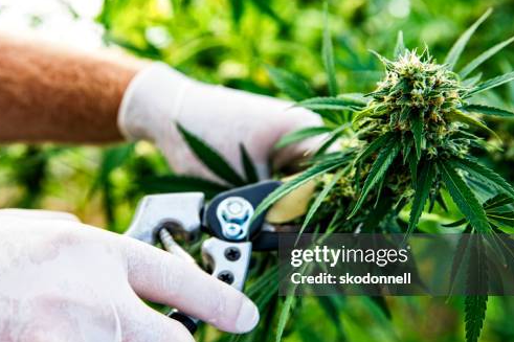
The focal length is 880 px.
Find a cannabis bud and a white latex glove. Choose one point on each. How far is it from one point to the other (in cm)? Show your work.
Cannabis bud: pixel (417, 106), depth ≈ 42.5 cm
White latex glove: pixel (210, 121), depth ≈ 68.0 cm
Offset across the image ≈ 10.3 cm
Depth offset = 68.0 − 42.5 = 25.5 cm
Distance = √(offset across the image² + depth offset²) = √(10.3² + 25.5²) = 27.5 cm
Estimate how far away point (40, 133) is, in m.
0.754
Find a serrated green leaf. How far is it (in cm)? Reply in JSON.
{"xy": [296, 184], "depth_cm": 44.8}
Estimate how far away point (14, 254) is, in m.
0.473
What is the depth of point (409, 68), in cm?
42.9
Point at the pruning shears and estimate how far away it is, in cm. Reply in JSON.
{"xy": [213, 223], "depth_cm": 51.5}
